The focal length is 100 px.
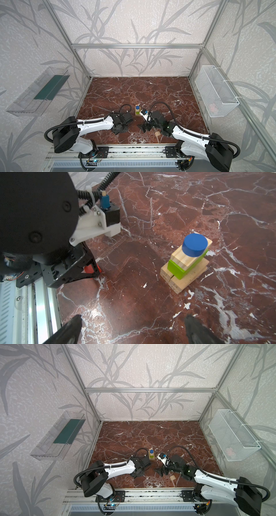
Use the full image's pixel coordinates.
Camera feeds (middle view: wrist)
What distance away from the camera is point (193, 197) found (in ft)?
1.136

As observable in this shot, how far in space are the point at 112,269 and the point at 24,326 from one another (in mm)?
212

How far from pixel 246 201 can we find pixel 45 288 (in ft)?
1.880

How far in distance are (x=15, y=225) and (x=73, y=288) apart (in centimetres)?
22.2

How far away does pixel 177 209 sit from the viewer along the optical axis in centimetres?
32.8

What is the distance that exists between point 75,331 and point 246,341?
0.231 meters

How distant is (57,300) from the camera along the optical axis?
0.224 m

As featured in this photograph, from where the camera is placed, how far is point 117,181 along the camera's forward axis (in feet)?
1.599

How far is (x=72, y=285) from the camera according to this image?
23.9 centimetres

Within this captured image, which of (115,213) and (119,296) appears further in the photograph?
(119,296)

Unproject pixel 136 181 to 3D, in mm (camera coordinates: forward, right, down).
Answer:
(458, -9, -311)

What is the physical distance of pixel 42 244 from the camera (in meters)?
0.060

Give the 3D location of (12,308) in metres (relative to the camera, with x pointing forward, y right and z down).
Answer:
(0.223, -0.297, 0.112)

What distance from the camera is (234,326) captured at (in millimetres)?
169

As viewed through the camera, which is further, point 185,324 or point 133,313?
point 133,313

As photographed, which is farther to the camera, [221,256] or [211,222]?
[211,222]

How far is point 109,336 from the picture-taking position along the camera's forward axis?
178mm
